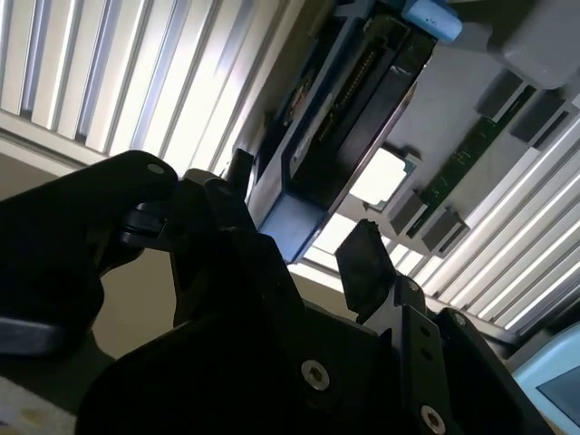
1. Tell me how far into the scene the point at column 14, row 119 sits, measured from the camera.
Around 0.274 m.
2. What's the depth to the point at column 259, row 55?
Around 0.250 m.
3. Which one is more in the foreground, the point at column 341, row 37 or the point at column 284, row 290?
The point at column 284, row 290.
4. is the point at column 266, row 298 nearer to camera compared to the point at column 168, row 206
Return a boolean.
True
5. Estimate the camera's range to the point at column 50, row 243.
Around 0.068 m.
